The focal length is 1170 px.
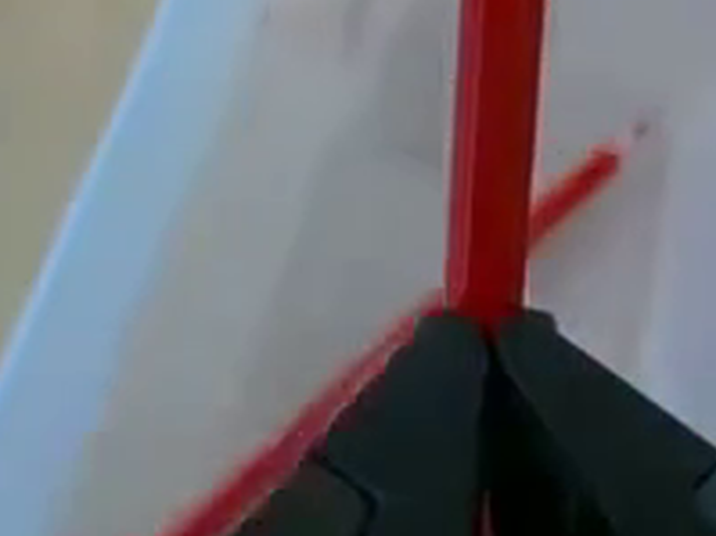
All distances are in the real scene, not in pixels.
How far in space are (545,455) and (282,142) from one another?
21.1cm

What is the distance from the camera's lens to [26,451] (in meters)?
0.242

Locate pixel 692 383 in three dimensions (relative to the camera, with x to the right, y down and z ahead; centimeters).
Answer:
(7.8, 2.6, 27.2)

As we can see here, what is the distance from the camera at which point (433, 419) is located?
8.1 cm

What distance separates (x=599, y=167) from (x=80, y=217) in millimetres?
124

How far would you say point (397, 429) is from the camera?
7.9 centimetres

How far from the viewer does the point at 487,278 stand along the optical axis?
102 millimetres

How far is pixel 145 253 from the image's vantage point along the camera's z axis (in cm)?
26.4

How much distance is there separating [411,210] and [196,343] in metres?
0.061

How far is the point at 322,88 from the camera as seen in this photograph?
0.953ft

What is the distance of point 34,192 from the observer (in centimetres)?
26.8

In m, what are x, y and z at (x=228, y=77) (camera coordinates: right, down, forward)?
(-0.032, -0.047, 0.287)

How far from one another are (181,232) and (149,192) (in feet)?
0.041

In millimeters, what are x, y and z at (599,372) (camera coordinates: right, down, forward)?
(18, 8, 89)

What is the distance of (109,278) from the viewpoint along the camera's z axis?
260 mm

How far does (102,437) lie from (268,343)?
0.040 meters

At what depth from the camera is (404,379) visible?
0.088 m
